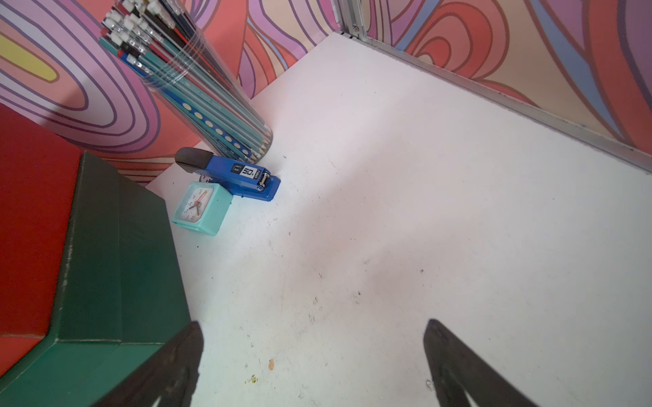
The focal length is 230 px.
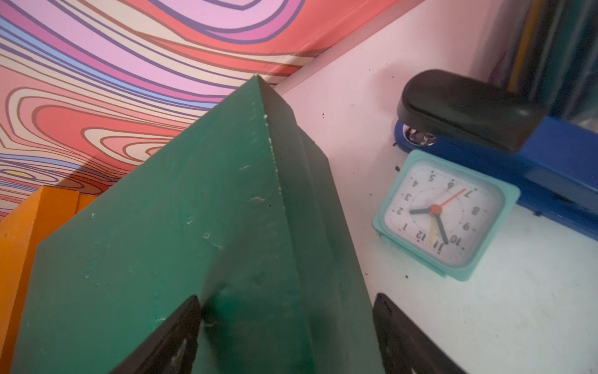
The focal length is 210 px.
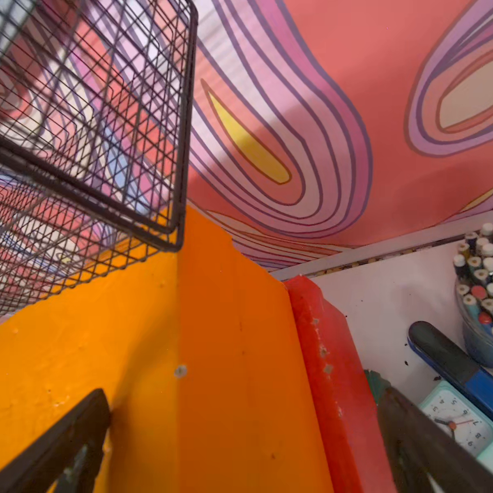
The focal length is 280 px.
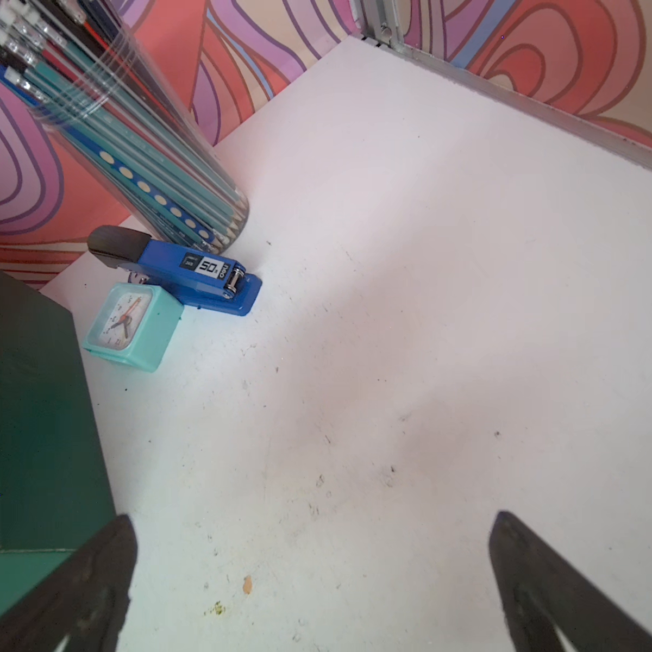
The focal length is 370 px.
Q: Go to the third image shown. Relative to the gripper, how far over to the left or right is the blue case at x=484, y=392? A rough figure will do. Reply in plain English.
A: Maybe 23 centimetres right.
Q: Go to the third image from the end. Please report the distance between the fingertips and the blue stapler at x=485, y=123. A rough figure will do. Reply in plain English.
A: It's 13 centimetres.
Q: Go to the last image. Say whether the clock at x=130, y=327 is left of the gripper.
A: yes
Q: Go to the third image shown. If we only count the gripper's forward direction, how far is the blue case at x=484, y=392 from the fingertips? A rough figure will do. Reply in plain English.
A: About 12 centimetres along the axis.
